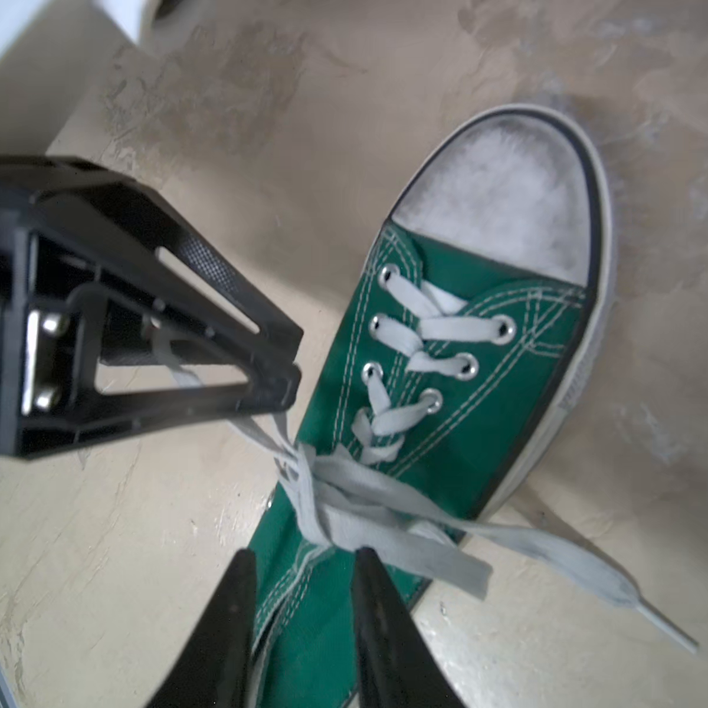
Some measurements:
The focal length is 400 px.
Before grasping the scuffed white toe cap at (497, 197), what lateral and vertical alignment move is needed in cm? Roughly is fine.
right 7 / up 7
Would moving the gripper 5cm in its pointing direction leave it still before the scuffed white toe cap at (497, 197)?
Yes.
